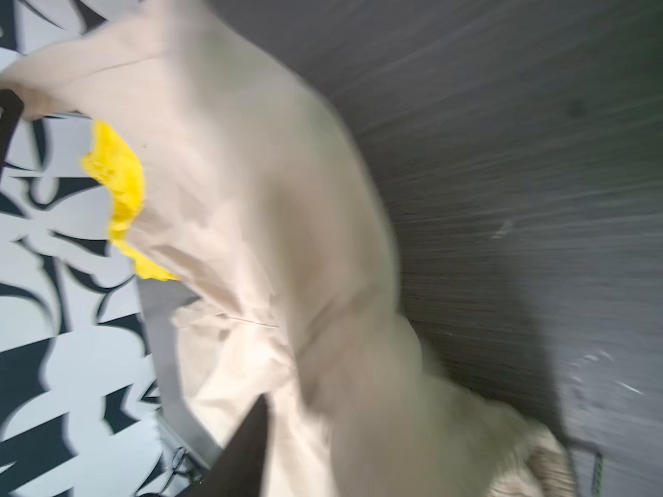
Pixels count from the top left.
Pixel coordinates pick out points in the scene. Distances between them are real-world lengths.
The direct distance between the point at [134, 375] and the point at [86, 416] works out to 114 mm.
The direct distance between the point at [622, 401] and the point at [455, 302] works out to 85 mm.
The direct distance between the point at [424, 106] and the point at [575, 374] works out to 164 mm.
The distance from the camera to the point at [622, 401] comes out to 137 mm.
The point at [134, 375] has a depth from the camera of 723 mm.
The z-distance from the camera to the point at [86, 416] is 650 mm.
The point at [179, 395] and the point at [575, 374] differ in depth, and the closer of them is the point at [575, 374].
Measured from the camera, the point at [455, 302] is 182 mm away.
